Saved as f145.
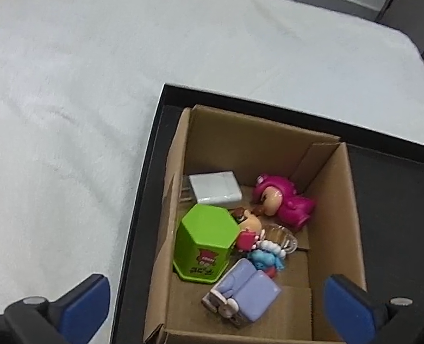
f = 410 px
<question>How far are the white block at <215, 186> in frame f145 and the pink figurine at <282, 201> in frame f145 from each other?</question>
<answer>68 mm.</answer>
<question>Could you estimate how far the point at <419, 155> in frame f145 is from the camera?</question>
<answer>524 mm.</answer>
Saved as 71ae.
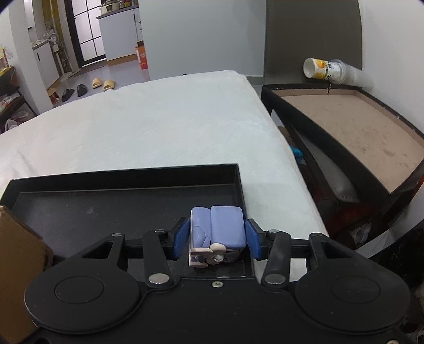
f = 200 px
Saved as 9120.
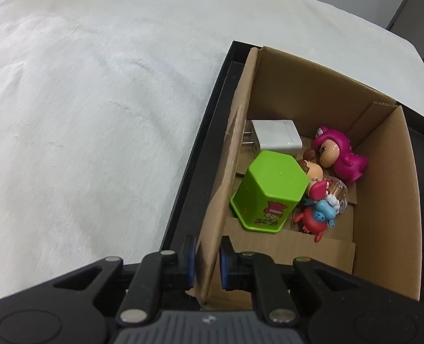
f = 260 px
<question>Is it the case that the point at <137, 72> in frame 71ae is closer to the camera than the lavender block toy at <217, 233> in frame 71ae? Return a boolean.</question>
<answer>False</answer>
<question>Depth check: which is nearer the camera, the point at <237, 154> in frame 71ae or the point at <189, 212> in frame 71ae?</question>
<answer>The point at <189, 212> in frame 71ae.</answer>
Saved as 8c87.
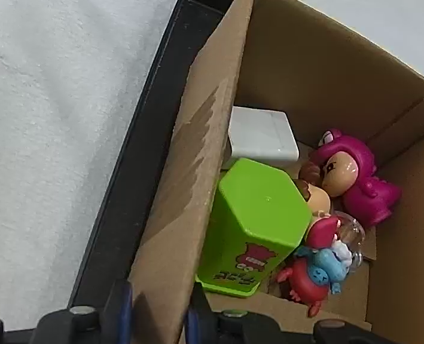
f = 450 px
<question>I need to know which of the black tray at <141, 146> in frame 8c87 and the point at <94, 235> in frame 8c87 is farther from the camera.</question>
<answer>The black tray at <141, 146> in frame 8c87.</answer>
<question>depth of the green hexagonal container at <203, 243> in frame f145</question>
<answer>318 mm.</answer>
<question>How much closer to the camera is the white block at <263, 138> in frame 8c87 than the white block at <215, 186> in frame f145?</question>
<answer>139 mm.</answer>
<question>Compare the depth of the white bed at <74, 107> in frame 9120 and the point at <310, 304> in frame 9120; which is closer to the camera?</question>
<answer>The point at <310, 304> in frame 9120.</answer>
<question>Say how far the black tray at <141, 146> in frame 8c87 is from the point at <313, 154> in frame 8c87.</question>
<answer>105 mm.</answer>
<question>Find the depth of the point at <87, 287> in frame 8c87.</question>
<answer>205 mm.</answer>
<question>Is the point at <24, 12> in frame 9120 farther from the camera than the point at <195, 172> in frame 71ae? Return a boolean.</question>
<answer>True</answer>
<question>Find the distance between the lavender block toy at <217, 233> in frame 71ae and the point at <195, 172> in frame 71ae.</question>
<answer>108 mm.</answer>
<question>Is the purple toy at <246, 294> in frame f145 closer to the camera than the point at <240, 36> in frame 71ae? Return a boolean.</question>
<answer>True</answer>
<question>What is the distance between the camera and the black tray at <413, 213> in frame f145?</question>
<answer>480 mm.</answer>
